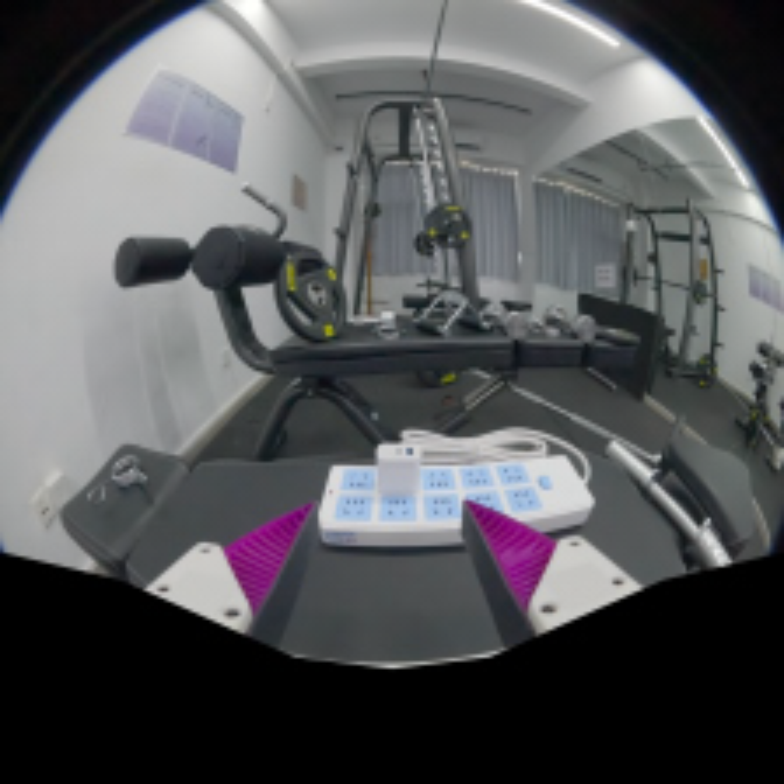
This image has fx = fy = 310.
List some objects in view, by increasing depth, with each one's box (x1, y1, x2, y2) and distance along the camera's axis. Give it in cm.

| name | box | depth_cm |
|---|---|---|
| white power strip | [318, 455, 595, 546] | 28.9 |
| white power adapter | [378, 444, 420, 497] | 29.4 |
| black weight bench | [116, 228, 620, 462] | 50.6 |
| silver dumbbell | [504, 312, 560, 340] | 77.7 |
| black weight plate | [276, 256, 346, 343] | 80.1 |
| silver dumbbell | [542, 304, 595, 343] | 92.7 |
| black weight plate | [424, 203, 472, 248] | 179.0 |
| black weight plate | [416, 371, 458, 388] | 204.6 |
| gray curtain | [371, 164, 518, 280] | 373.8 |
| gray curtain | [536, 182, 626, 298] | 379.2 |

